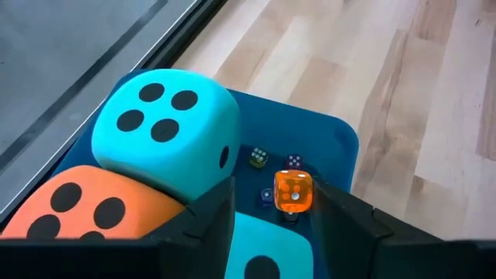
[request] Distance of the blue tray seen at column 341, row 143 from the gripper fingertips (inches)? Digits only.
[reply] 3.5
